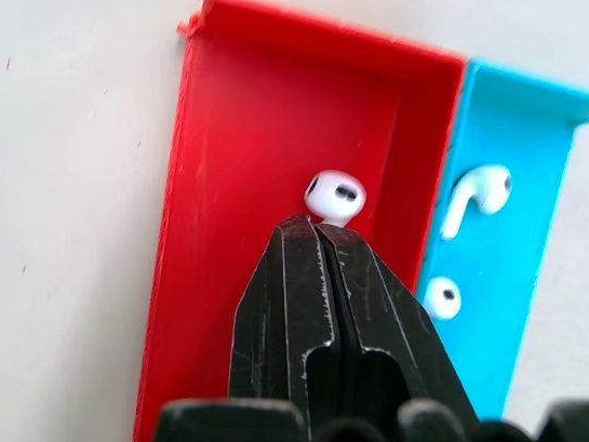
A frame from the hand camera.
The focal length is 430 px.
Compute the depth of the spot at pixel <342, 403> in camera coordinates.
approximately 2.4 inches
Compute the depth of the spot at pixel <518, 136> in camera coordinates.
approximately 6.2 inches
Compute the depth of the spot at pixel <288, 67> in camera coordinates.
approximately 5.2 inches
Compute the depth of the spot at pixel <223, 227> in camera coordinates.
approximately 5.4 inches
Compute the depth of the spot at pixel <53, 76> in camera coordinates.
approximately 4.7 inches
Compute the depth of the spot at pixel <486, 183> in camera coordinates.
approximately 5.8 inches
